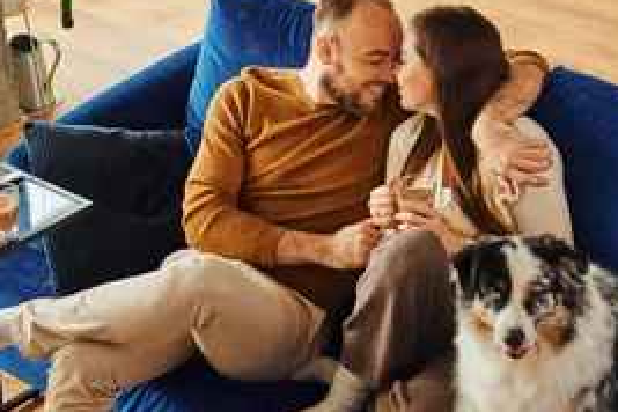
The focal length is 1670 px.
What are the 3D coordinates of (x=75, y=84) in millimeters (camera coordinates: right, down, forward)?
(-685, -355, 4988)

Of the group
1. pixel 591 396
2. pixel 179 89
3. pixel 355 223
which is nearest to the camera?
pixel 591 396

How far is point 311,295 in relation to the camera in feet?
9.72

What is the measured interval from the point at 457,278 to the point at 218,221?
1.78ft

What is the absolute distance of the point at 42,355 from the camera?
283cm

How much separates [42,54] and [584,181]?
2350 mm

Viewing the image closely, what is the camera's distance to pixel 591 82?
9.80 ft

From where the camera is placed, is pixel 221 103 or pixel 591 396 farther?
pixel 221 103

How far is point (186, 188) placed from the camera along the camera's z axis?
303 centimetres

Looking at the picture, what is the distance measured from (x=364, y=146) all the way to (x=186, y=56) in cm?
75

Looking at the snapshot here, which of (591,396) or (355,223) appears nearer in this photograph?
(591,396)

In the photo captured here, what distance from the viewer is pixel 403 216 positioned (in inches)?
110

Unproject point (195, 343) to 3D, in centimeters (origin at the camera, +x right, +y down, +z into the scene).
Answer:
(-20, 24, 295)

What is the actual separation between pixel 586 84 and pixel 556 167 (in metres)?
0.23

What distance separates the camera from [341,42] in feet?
9.55

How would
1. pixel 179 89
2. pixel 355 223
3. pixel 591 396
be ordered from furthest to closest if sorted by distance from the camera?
pixel 179 89, pixel 355 223, pixel 591 396

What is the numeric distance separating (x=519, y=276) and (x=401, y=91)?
49 cm

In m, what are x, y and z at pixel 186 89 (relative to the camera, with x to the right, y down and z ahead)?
(-0.26, -0.24, 3.54)

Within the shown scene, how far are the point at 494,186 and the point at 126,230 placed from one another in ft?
2.50

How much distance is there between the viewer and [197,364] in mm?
2979

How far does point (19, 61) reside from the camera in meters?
4.73

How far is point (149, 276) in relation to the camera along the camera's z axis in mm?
2863
